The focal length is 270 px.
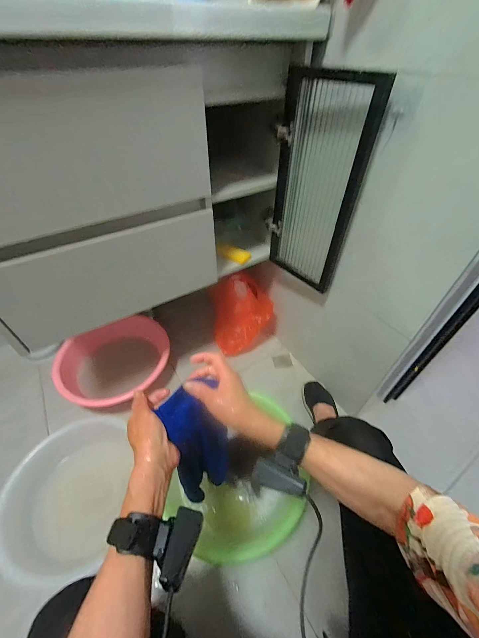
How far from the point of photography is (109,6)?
1.152 ft

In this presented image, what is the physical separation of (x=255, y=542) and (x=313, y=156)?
87.3 cm

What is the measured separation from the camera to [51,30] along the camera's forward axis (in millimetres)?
346

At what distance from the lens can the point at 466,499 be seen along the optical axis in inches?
29.99

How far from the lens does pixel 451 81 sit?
0.356 metres

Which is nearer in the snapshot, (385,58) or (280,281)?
(385,58)

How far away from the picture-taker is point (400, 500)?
0.289 meters

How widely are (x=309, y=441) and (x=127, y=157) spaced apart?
571 mm

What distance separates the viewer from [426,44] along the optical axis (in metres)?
0.366

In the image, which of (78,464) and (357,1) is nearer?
(357,1)

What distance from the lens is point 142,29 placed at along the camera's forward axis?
37.4 cm

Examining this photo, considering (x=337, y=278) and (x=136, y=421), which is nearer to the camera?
(x=136, y=421)

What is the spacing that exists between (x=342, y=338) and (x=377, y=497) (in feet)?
1.576

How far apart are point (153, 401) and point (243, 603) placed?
20.33 inches

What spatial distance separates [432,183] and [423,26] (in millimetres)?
201

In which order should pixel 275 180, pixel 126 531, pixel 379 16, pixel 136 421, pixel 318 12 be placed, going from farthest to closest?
1. pixel 275 180
2. pixel 318 12
3. pixel 379 16
4. pixel 136 421
5. pixel 126 531

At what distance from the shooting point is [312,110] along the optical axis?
1.668 feet

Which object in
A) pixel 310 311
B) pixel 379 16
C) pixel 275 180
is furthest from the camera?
pixel 310 311

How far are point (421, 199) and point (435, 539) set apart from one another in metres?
0.473

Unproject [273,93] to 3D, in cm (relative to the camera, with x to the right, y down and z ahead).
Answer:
(6.4, -43.1, 50.7)

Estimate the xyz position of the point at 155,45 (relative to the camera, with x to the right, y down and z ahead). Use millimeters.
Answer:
(-124, -403, 392)

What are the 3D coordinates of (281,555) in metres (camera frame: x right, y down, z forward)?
(0.097, 0.547, 0.614)

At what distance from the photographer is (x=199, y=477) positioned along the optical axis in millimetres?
546
